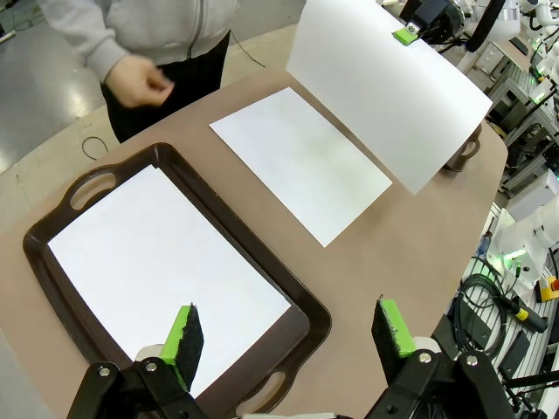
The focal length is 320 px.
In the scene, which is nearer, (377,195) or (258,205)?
(258,205)

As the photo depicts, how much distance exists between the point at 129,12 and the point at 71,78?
1739 mm

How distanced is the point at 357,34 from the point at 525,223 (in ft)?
2.280

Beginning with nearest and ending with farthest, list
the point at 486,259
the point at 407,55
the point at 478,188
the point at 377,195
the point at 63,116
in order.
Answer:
the point at 407,55, the point at 377,195, the point at 478,188, the point at 486,259, the point at 63,116

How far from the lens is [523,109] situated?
183.7 centimetres

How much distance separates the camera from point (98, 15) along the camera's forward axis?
380 mm

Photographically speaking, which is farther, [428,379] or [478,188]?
[478,188]

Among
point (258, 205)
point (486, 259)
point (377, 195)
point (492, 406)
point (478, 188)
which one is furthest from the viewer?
point (486, 259)

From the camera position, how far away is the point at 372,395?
15.55 inches

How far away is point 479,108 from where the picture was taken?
1.114ft

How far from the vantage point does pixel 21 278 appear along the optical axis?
1.155ft

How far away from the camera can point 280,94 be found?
0.625 m

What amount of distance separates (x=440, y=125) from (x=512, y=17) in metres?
0.304

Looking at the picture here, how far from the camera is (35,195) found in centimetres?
124.2

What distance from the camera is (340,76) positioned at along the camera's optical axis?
16.62 inches

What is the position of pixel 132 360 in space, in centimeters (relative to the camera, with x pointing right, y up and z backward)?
(-18.7, -19.1, -34.5)

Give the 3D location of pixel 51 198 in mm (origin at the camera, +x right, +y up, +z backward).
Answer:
(-366, 22, -419)

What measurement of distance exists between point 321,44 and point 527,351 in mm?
934

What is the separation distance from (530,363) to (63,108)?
243.8 cm

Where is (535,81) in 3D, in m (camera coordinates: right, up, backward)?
(1.991, 1.009, -1.688)

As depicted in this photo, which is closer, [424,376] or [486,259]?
[424,376]

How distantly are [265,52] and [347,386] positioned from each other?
88.75 inches

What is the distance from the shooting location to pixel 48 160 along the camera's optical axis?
134.2cm
